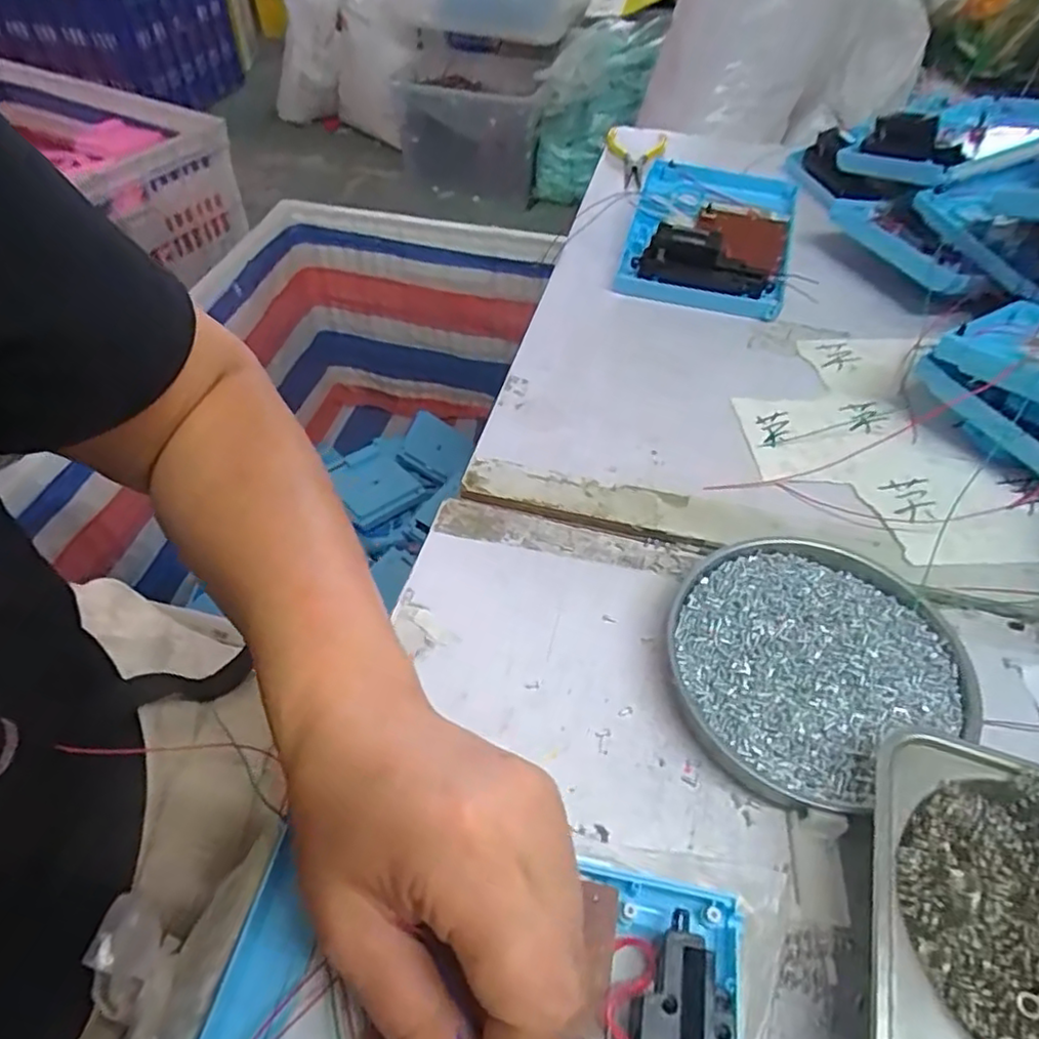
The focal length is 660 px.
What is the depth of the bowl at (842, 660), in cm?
32.2
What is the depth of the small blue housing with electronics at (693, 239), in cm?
55.8
